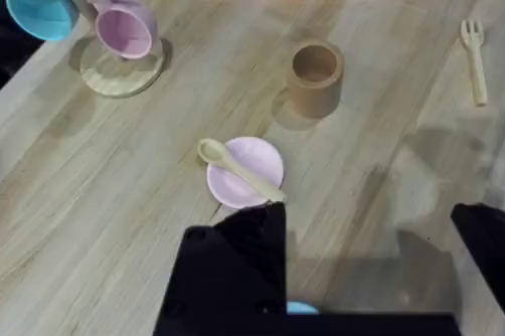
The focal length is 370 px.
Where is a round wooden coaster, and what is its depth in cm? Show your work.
Position in the image: (119, 76)
Endpoints: (79, 67), (162, 70)
Size in pixels = √((162 − 79)² + (70 − 67)²) = 83 px
Physical size ≈ 10.0 cm
Distance = focal length × physical size ÷ size in pixels = 370 × 10.0 ÷ 83 = 44.6 cm
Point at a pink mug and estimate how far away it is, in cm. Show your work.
Position in the image: (125, 21)
Endpoints: (97, 30), (156, 28)
Size in pixels = √((156 − 97)² + (30 − 28)²) = 59 px
Physical size ≈ 5.9 cm
Distance = focal length × physical size ÷ size in pixels = 370 × 5.9 ÷ 59 = 37.0 cm
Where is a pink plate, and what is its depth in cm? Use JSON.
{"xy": [255, 154], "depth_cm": 38.6}
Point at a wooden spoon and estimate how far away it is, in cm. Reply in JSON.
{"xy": [214, 154], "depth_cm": 38.0}
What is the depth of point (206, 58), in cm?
43.9
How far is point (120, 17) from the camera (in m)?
0.368
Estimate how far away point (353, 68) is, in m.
0.422
